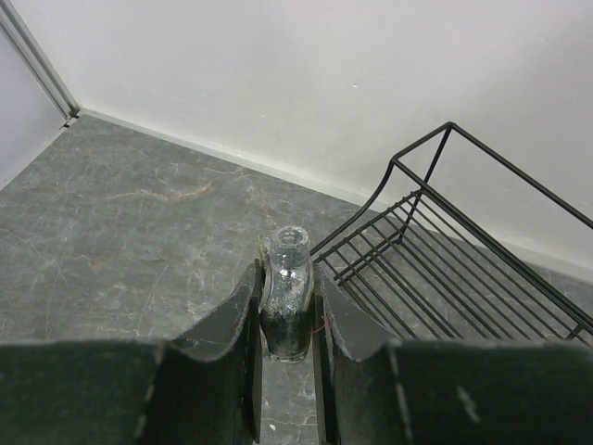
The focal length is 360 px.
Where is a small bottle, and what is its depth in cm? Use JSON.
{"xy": [284, 306], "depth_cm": 11.7}
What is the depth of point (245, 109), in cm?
58.4
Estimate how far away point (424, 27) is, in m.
0.382
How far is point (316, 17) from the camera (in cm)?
41.9
